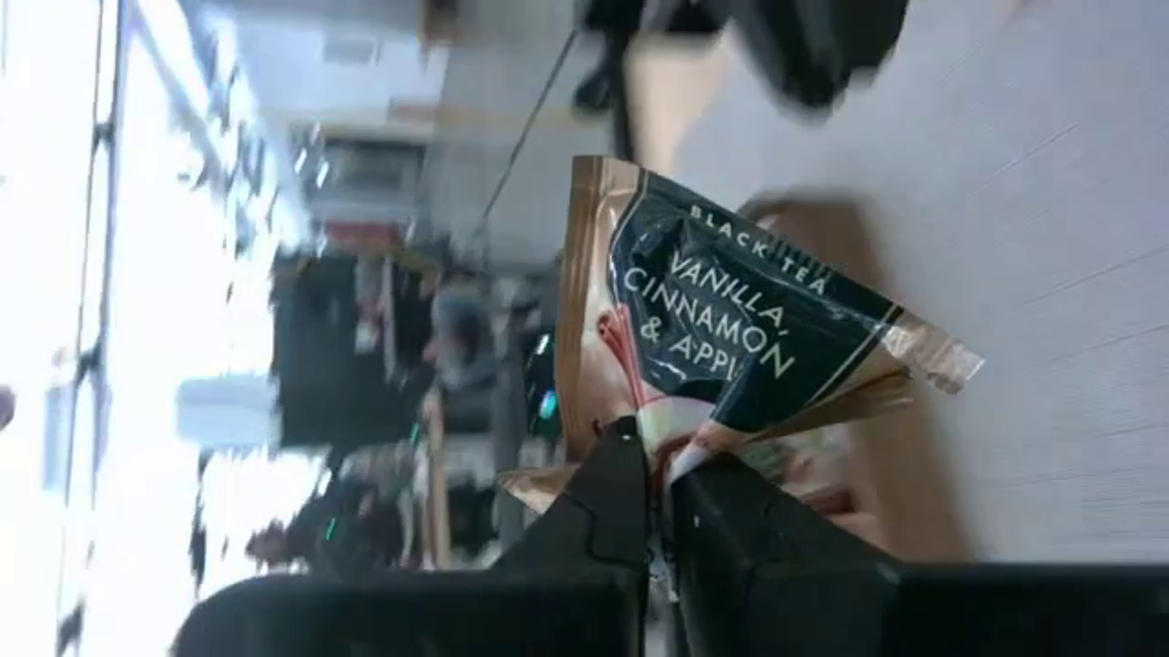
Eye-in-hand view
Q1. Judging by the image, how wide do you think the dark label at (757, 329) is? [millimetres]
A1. 30 millimetres.

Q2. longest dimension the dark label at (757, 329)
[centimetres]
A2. 4.5 centimetres.

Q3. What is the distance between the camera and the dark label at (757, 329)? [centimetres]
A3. 9.1 centimetres.

